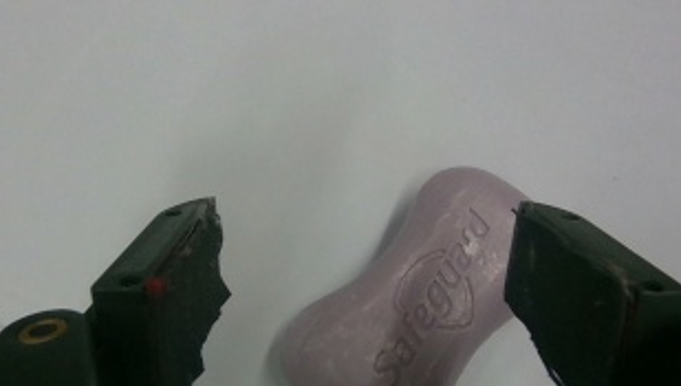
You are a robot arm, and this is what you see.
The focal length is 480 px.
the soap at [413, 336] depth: 12.9 cm
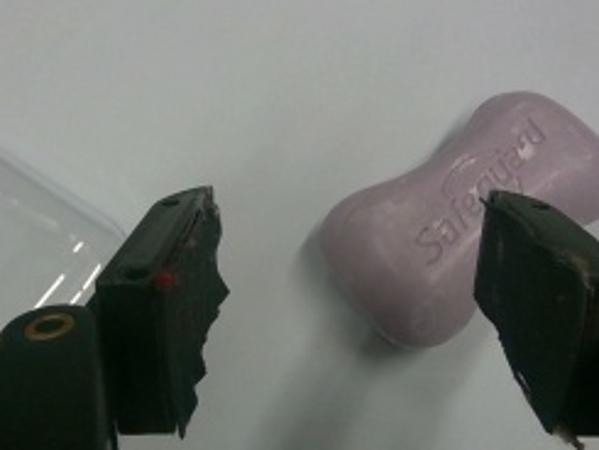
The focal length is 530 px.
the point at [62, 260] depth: 18.4 cm
